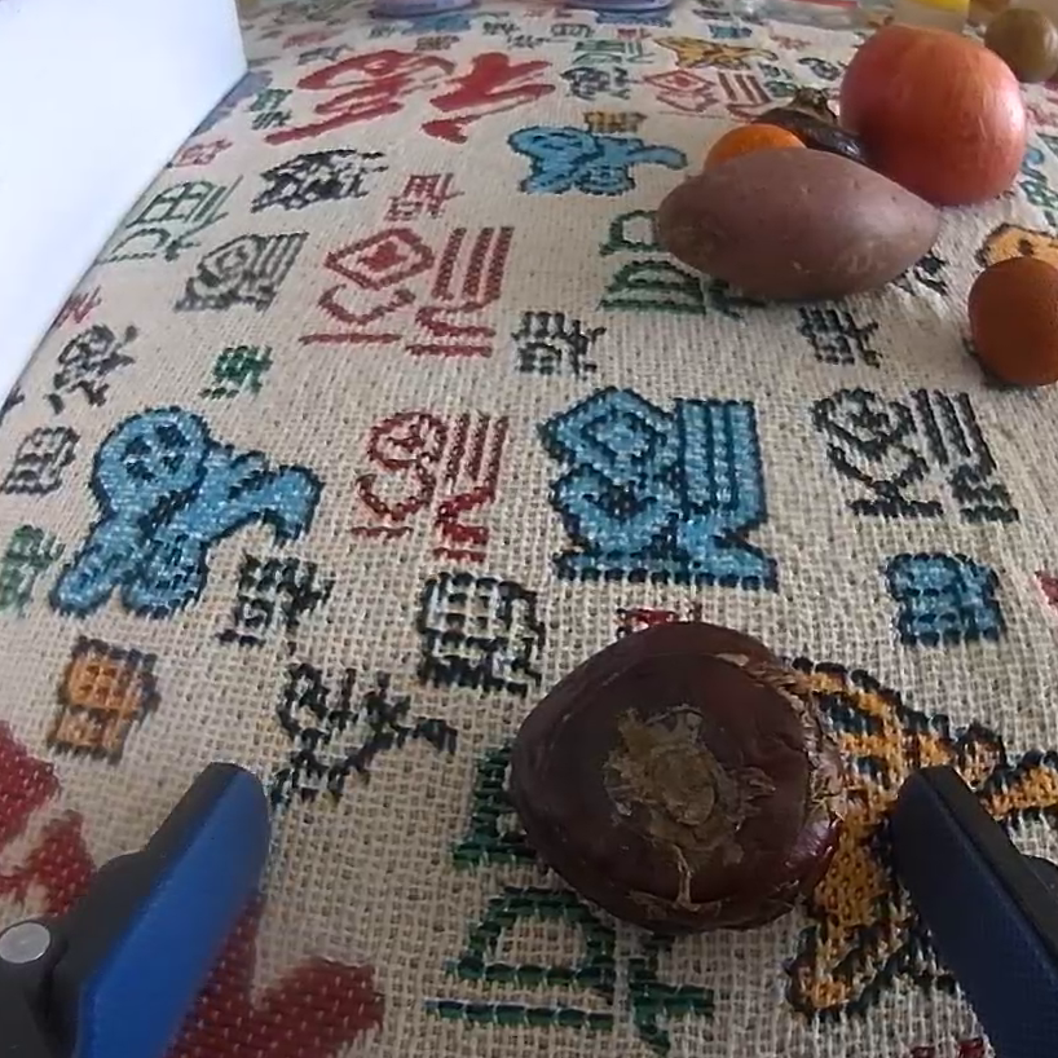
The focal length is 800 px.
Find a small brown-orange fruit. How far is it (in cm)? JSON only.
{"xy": [1026, 312], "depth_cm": 15.7}
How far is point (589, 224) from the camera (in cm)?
21.8
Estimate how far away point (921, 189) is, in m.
0.228
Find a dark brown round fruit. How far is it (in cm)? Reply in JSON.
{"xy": [674, 779], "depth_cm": 9.6}
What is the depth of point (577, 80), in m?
0.300
